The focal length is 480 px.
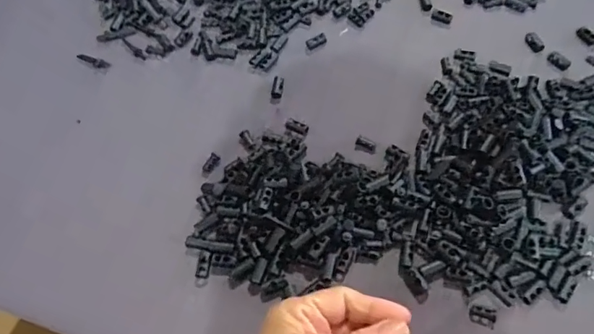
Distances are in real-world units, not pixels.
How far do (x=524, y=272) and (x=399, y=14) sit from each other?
10.12 inches

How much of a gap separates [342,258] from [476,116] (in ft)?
0.537

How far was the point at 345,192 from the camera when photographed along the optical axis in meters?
0.355

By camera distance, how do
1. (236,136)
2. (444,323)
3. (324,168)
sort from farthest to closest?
(236,136) → (324,168) → (444,323)

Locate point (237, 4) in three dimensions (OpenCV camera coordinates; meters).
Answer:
(-0.057, -0.156, 0.466)

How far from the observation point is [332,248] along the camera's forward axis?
1.129 ft

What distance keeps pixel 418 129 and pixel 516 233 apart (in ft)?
0.360

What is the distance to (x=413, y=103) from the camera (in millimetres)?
408

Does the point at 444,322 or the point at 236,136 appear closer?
the point at 444,322

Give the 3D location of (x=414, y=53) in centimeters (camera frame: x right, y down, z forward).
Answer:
(10.5, -10.2, 43.4)

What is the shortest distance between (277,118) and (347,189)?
9.4cm

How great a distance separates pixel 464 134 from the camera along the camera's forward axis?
0.384 meters

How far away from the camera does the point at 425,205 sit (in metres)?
0.352

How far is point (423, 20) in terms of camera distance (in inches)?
17.72

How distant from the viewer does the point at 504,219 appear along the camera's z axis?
340mm

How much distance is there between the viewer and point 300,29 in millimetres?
453

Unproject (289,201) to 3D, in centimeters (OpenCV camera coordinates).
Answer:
(-0.6, 2.5, 35.4)

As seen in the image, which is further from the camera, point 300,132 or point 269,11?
point 269,11

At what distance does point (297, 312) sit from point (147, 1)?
0.351 meters

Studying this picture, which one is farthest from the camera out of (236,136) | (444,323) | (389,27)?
(389,27)

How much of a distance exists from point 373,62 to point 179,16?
191 mm

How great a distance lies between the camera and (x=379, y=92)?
16.51 inches

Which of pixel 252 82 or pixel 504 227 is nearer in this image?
pixel 504 227
